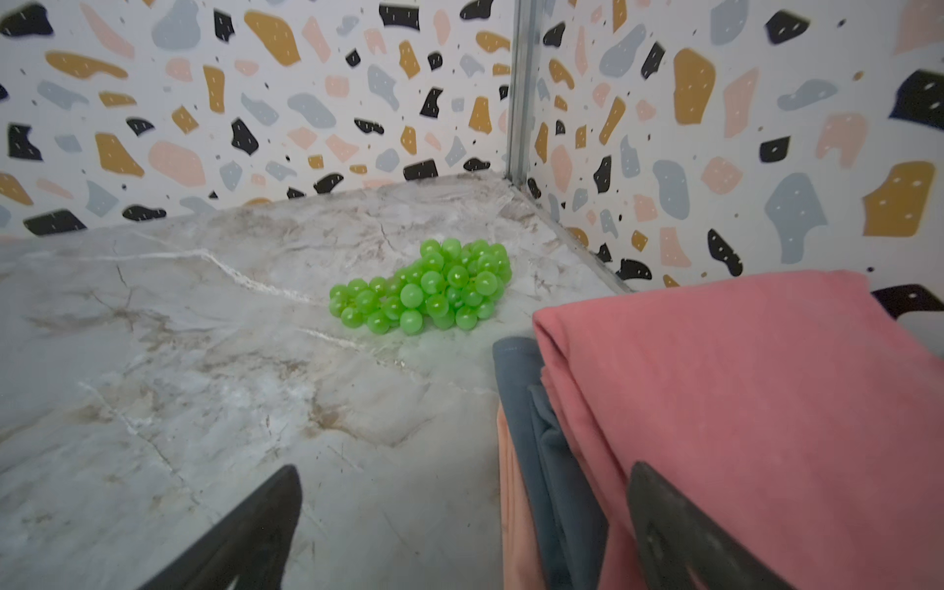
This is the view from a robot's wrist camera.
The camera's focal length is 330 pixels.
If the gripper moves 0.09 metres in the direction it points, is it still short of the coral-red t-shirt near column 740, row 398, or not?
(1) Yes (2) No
(2) No

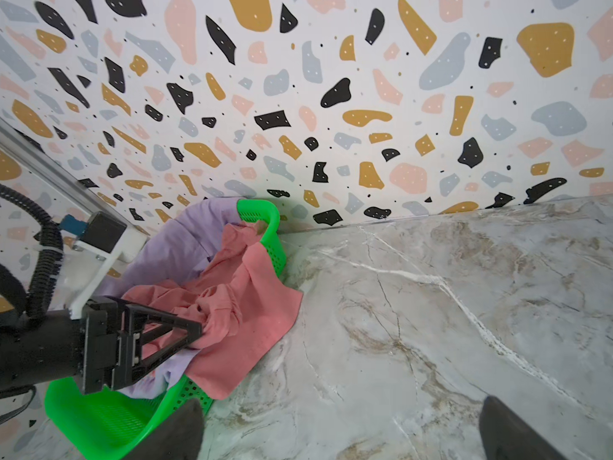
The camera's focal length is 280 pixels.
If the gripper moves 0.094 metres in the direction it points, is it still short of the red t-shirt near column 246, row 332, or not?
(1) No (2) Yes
(2) Yes

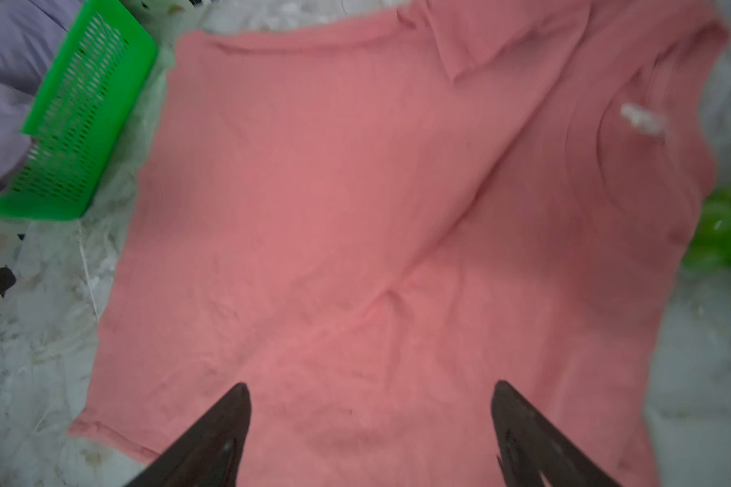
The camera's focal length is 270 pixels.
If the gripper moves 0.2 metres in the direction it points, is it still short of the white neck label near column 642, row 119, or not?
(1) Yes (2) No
(2) No

